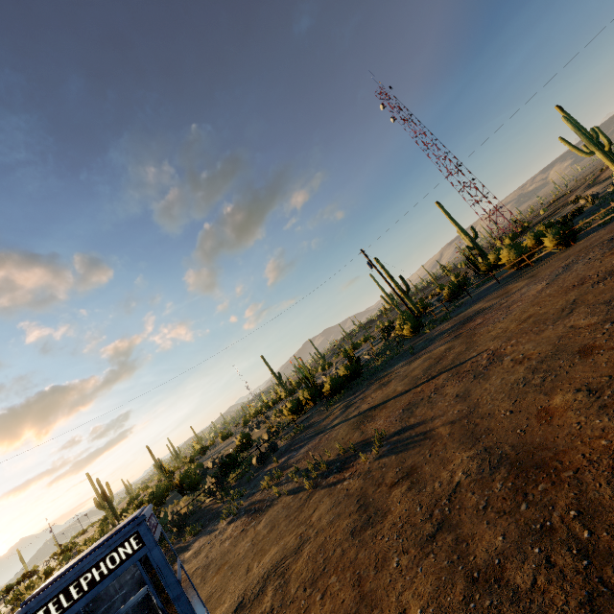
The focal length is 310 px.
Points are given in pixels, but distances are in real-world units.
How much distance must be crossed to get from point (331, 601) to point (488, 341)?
924 cm

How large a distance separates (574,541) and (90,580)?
4.52 meters

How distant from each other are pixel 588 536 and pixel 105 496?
52.2 meters

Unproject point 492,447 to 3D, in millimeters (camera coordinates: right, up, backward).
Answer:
(3194, -2418, -5281)

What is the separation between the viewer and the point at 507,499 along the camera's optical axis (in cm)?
405

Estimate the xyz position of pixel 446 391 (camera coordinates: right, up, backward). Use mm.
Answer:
(4096, -2491, -9008)

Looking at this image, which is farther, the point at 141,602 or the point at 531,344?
the point at 531,344

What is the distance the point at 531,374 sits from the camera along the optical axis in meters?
6.55

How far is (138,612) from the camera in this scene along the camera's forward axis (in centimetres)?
331

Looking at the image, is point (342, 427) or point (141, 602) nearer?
point (141, 602)

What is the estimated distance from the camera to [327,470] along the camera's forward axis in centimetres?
964

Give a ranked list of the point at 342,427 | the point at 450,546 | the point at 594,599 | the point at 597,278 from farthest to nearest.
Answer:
the point at 342,427 → the point at 597,278 → the point at 450,546 → the point at 594,599

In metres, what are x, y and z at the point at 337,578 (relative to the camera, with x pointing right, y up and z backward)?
(0.47, -4.26, -4.81)

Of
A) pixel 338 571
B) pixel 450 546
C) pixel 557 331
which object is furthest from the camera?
pixel 557 331

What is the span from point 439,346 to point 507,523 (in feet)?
40.7

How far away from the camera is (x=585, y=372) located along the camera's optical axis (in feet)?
17.7

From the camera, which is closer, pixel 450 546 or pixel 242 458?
pixel 450 546

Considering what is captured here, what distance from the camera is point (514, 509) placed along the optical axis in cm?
385

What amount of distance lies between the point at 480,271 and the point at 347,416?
24.5m

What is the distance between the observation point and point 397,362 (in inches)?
758

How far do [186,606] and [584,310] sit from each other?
9.67m

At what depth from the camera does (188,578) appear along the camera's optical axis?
3516mm

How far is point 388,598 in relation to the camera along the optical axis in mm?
3869
